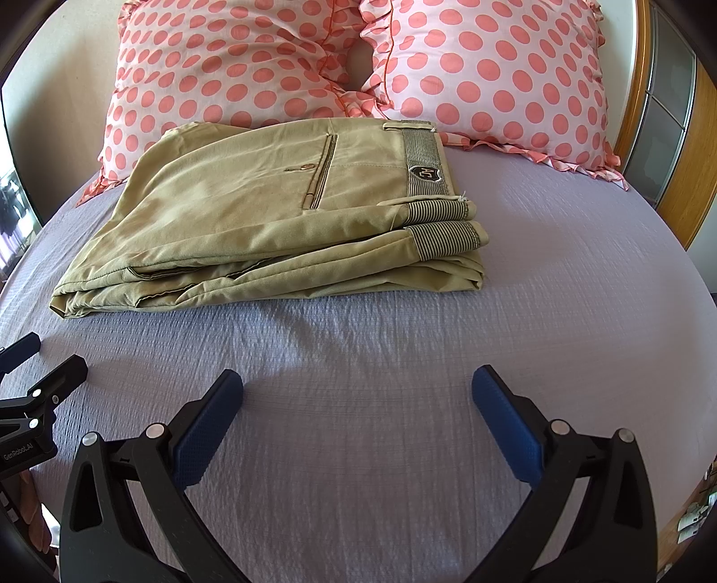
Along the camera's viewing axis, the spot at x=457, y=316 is 13.4 centimeters out.
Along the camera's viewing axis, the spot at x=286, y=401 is 10.7 centimeters out.
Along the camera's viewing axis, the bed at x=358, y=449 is 9.4 centimeters out.
